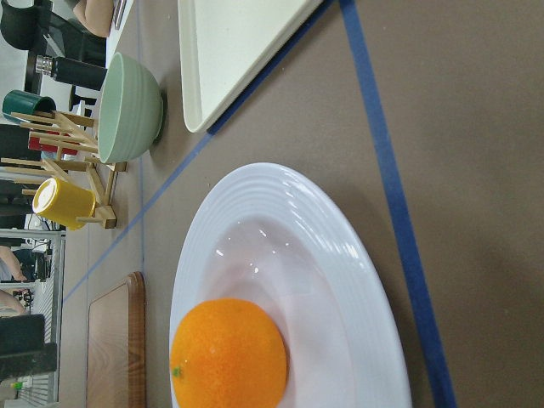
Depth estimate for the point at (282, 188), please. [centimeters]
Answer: The point at (282, 188) sits about 19.4 cm away.
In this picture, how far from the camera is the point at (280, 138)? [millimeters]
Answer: That's 262 mm.
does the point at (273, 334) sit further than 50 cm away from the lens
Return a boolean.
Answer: false
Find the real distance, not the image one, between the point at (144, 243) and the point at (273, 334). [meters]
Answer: Estimated: 0.325 m.
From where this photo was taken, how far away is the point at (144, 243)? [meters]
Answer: It's roughly 0.500 m from the lens.
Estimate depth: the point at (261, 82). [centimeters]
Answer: Roughly 28.8 cm.
